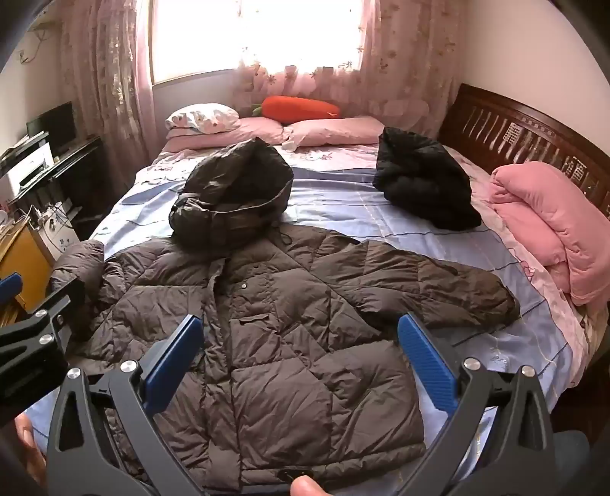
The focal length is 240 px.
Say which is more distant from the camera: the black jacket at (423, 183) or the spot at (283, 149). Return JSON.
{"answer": "spot at (283, 149)"}
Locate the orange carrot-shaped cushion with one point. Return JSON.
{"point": [301, 107]}
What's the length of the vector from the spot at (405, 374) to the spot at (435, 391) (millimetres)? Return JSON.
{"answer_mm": 272}
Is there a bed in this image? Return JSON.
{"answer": true}
